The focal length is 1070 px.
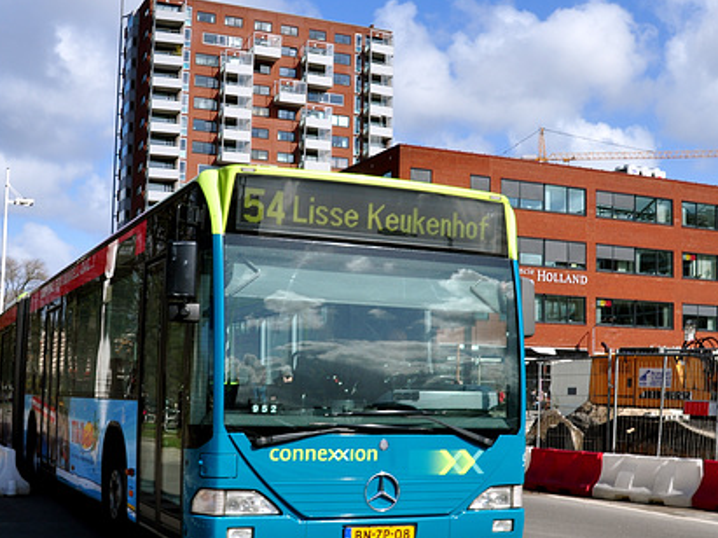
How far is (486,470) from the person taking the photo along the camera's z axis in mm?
8312

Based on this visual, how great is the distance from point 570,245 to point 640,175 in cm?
767

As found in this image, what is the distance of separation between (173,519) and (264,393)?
133cm

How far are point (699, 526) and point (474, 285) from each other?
6.50 m

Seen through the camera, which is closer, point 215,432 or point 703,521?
point 215,432

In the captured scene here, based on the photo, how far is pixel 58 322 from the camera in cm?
1479

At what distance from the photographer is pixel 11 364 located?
20440mm

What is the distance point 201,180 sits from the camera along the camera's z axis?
8278mm

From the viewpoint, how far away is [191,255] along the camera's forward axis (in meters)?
7.75

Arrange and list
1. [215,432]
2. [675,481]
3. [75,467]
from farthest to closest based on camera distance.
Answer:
[675,481], [75,467], [215,432]

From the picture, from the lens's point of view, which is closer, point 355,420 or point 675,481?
point 355,420

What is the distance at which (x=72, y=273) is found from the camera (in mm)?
14106

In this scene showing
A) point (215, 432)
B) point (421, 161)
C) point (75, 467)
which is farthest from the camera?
point (421, 161)

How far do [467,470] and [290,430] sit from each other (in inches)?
58.3

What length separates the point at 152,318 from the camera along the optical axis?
9259mm

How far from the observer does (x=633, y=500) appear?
54.1ft

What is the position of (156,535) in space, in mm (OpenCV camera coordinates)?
(-1651, 2170, 8673)

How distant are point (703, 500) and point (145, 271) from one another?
31.4 feet

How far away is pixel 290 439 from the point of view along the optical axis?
25.2 ft

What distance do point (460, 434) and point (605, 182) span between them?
182 feet

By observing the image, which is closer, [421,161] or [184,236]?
[184,236]

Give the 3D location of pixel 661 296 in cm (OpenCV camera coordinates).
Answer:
(1761, 158, 6235)

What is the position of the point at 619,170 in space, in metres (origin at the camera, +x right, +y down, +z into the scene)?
(16.63, -6.30, 68.67)
